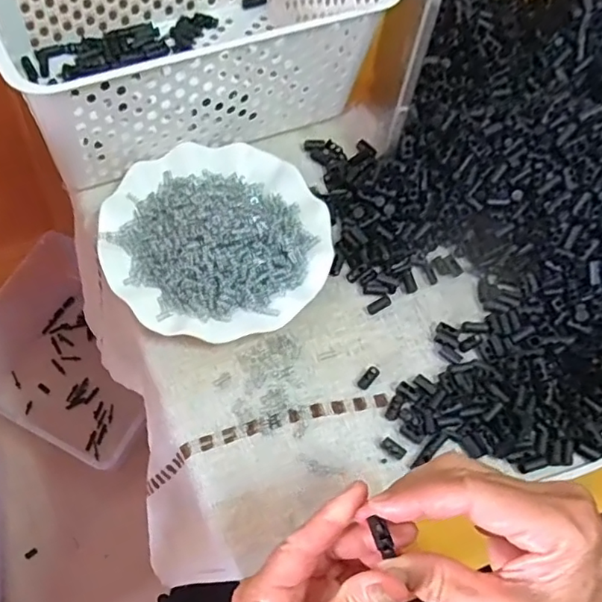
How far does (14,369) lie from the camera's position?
0.88m

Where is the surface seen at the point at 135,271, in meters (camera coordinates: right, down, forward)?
(-0.132, -0.022, 0.447)

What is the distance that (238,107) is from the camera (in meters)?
0.51

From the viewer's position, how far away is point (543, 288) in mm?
504

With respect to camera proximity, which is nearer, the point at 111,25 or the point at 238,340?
the point at 238,340

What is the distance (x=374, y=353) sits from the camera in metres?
0.47

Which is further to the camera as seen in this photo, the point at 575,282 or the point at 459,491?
the point at 575,282

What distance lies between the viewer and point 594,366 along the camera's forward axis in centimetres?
46.4

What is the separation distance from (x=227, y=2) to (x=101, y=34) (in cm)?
13.1

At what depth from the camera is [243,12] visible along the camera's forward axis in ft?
2.12

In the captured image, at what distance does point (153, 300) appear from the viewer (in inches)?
17.14

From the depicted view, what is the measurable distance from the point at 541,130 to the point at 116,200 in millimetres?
343

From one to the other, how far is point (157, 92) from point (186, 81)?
24mm

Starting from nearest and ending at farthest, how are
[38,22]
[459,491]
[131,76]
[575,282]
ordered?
[459,491] < [131,76] < [575,282] < [38,22]

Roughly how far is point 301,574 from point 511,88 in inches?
18.24

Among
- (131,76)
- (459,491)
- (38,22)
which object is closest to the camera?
(459,491)

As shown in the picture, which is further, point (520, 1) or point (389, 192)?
point (520, 1)

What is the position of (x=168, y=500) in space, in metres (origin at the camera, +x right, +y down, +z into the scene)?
(-0.118, 0.180, 0.473)

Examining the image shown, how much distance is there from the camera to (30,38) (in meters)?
0.55

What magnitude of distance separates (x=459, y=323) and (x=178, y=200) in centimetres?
24.6

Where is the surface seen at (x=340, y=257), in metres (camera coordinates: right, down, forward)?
(0.029, -0.031, 0.500)

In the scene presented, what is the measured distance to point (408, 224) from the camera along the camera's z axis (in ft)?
1.69

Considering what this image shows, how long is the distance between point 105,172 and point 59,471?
0.53 meters
